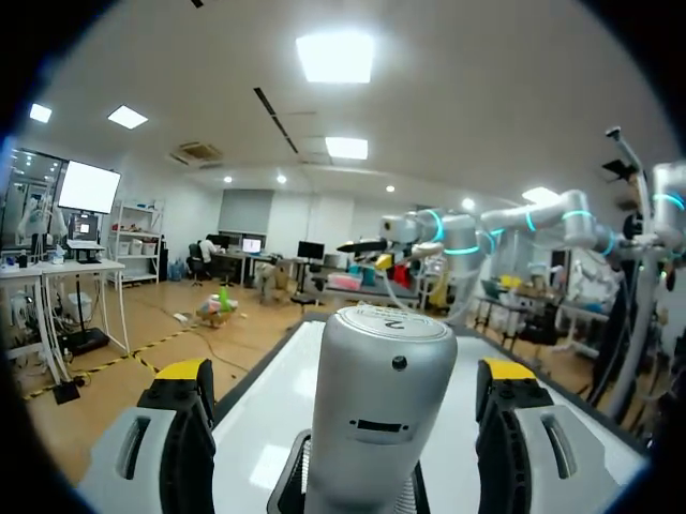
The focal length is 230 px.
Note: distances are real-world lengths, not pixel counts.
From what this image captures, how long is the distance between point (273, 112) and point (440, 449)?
3103mm

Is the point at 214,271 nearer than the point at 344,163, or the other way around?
the point at 344,163

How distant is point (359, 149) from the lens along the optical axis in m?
3.114

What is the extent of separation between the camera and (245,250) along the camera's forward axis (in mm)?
4697

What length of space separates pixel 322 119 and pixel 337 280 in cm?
206.3

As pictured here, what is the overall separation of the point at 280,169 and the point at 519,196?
4.776 metres

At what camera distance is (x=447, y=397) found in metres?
0.321

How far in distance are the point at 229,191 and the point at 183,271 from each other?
7.245ft

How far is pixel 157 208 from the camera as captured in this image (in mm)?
3322

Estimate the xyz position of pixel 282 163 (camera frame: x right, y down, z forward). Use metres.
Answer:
(-1.239, -1.912, 3.853)

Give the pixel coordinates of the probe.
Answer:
[377,418]

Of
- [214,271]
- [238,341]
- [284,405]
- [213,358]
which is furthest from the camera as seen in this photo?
[214,271]

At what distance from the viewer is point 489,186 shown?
11.314ft

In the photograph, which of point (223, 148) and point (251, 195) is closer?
point (223, 148)

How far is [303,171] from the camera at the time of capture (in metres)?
4.074

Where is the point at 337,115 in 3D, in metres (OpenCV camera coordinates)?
(-0.134, -1.793, 2.294)

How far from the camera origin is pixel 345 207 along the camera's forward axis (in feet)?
16.341

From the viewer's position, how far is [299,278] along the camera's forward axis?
4.767m
